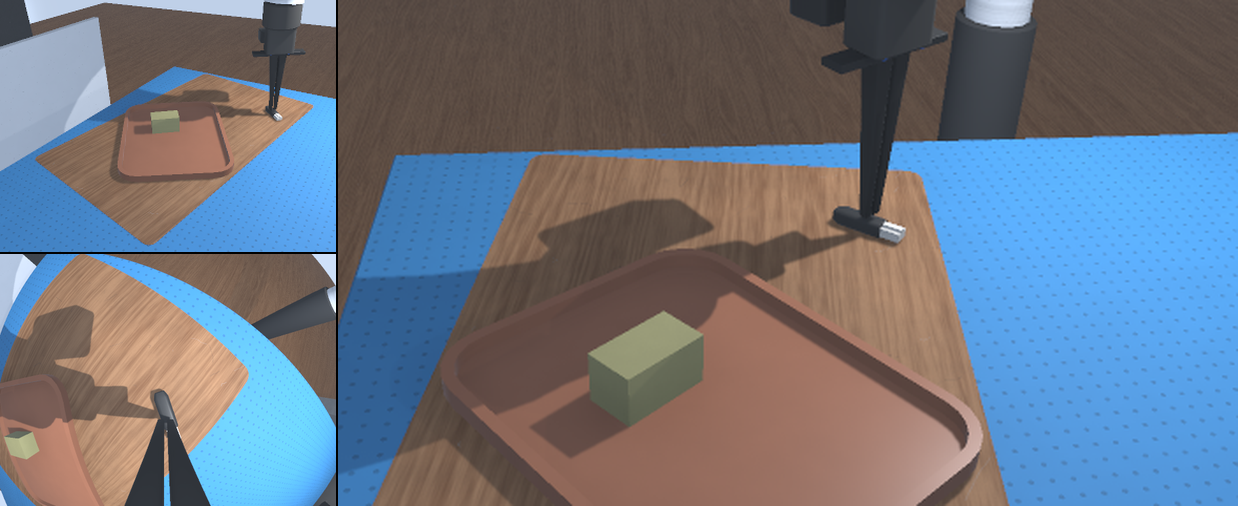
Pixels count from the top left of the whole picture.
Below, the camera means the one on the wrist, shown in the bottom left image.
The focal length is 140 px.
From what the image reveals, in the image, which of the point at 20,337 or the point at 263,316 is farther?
the point at 263,316

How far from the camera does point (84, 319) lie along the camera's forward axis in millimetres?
143

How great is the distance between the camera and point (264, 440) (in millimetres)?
162

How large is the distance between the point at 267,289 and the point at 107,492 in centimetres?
189.6

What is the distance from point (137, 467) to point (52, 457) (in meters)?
0.134

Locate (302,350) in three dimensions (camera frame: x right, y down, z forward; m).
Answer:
(1.586, -0.343, 1.144)

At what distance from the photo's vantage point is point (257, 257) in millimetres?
1075

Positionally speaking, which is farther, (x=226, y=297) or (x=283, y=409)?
(x=226, y=297)

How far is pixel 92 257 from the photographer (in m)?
0.138

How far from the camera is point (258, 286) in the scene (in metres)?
1.087

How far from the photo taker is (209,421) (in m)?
0.155

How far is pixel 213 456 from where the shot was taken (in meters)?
0.158

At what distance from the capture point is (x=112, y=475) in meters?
0.152

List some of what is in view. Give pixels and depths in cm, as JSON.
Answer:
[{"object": "plug", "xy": [164, 408], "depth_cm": 14.0}, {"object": "block", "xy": [23, 443], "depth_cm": 11.4}, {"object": "tray", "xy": [50, 440], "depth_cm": 14.2}]

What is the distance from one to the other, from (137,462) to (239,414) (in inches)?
5.34

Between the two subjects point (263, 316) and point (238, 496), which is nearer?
point (238, 496)

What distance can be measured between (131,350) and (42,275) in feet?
0.774

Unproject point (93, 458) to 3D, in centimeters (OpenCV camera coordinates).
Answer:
(-9.5, 10.2, 15.0)
